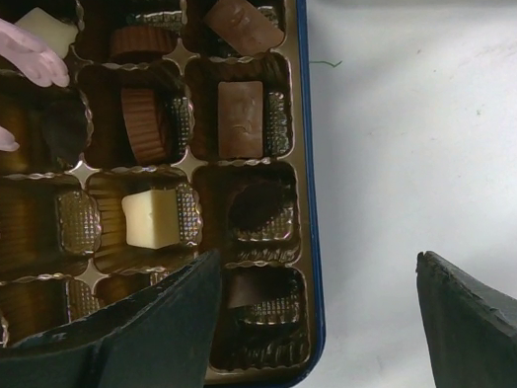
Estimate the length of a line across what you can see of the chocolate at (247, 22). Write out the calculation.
Physical span: about 1.9 cm
Opposite edges: (229, 43), (258, 11)
Span in pixels = sqrt((258 - 229)^2 + (43 - 11)^2) = 43 px
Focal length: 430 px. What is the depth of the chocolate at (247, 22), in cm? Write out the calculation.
Depth = focal length * physical span / span in pixels = 430 * 1.9 / 43 = 19.0 cm
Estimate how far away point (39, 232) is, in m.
0.20
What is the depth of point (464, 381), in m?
0.10
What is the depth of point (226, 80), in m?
0.19
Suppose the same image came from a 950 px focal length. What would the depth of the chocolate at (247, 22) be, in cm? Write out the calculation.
Depth = focal length * physical span / span in pixels = 950 * 1.9 / 43 = 42.0 cm
